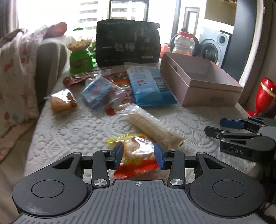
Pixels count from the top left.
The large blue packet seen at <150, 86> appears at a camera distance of 27cm.
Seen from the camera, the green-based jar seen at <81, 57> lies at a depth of 35cm.
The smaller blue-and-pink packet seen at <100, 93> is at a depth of 26cm.
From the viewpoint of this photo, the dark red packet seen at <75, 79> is 30cm away.
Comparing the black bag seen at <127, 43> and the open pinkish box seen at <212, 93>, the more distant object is the black bag.
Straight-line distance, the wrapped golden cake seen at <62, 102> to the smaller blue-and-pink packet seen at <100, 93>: 8cm.
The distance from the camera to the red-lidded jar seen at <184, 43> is 42cm.
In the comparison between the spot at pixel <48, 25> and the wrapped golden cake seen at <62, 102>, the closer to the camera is the wrapped golden cake seen at <62, 102>.
